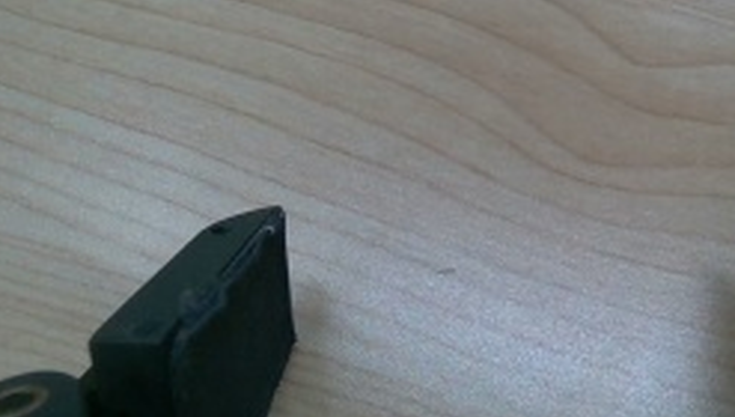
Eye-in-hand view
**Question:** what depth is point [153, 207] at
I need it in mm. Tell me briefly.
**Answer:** Estimated at 121 mm.

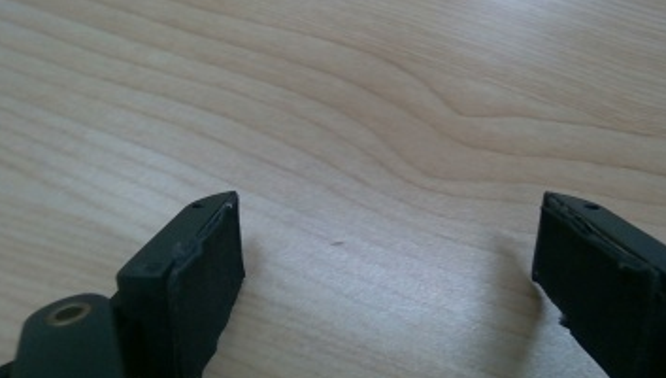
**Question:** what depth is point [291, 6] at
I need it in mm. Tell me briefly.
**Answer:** Estimated at 148 mm.

